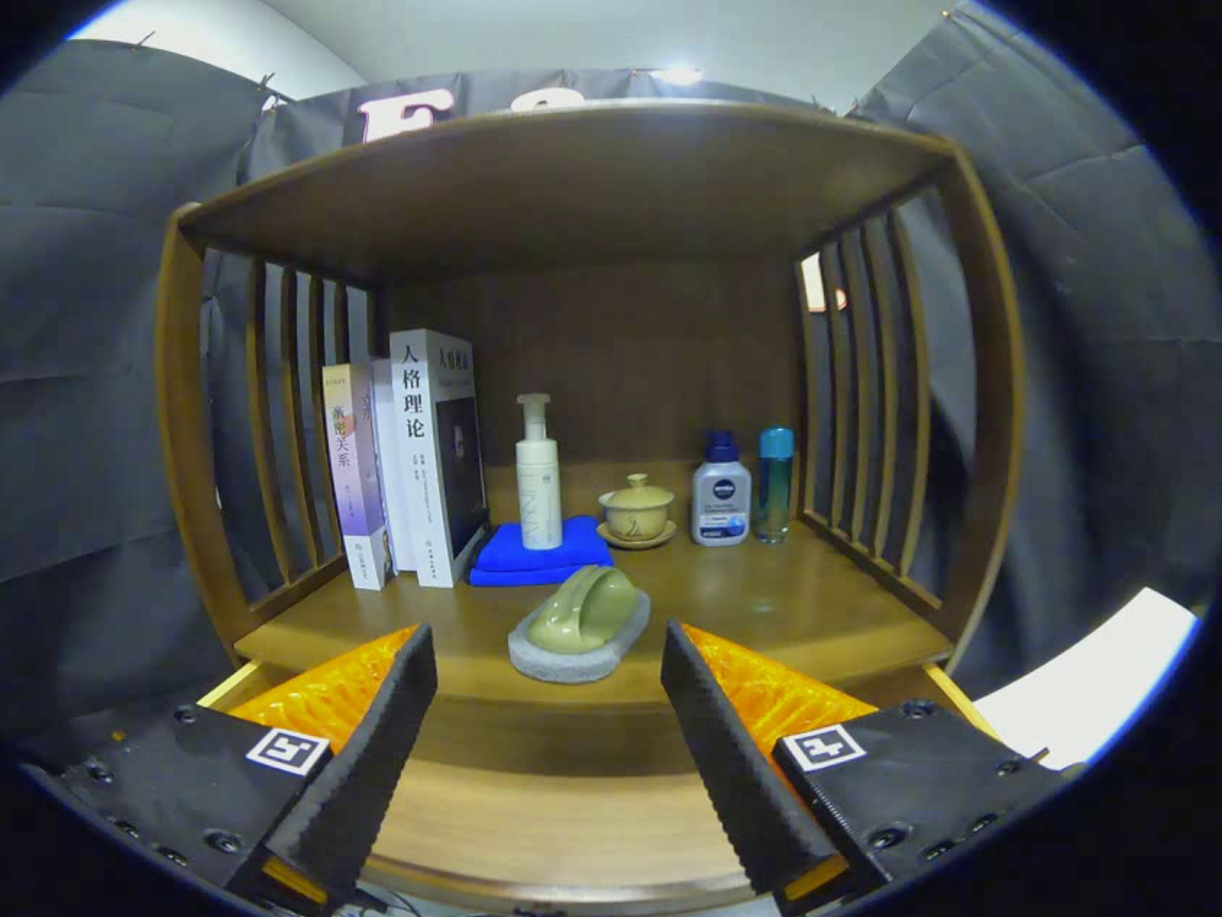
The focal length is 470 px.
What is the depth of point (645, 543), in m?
0.479
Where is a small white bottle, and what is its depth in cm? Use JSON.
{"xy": [540, 501], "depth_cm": 46.9}
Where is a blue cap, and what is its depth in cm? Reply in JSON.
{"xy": [779, 439], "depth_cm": 44.8}
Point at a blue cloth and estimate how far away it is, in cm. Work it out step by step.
Location: (508, 567)
Edges: (477, 560), (607, 545)
Size in pixels = √((607 - 477)² + (560 - 545)²) = 131 px
True size ≈ 12.4 cm
Distance = focal length · true size / size in pixels = 470 · 12.4 / 131 = 44.5 cm
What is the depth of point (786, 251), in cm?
45.1
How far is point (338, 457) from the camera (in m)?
0.385
